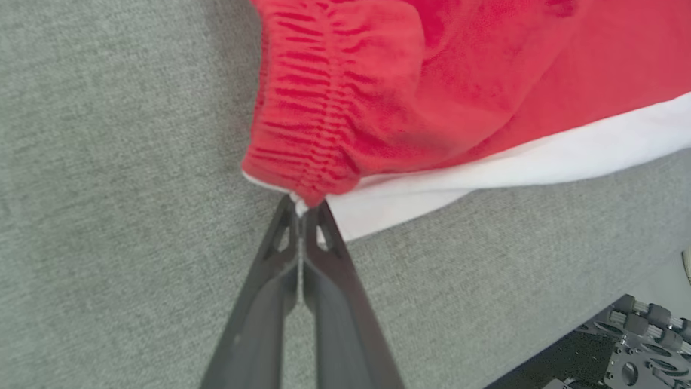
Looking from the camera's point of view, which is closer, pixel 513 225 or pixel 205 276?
pixel 205 276

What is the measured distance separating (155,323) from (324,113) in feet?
0.257

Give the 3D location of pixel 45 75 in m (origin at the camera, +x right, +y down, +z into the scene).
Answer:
(-0.084, -0.033, 0.090)

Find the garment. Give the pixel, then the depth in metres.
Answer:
[494, 16], 0.138 metres

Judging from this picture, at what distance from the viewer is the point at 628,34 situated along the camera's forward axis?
16.7 centimetres

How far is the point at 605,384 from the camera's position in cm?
36.9

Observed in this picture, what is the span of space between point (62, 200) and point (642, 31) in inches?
9.28

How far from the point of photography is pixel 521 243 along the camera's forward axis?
159 mm

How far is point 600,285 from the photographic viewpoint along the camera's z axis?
0.187 meters

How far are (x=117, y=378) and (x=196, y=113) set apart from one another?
0.265 ft

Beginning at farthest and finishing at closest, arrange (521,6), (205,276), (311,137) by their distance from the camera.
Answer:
(521,6), (205,276), (311,137)

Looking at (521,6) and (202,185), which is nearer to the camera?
(202,185)

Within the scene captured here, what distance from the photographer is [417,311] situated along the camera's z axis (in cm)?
14.0

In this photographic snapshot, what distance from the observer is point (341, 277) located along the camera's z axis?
75 mm

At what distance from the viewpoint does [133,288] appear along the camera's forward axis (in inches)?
3.97

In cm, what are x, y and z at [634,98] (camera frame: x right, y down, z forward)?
(12.3, -4.1, 16.8)

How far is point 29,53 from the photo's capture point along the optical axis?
88 mm

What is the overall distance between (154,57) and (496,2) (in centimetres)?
12.2
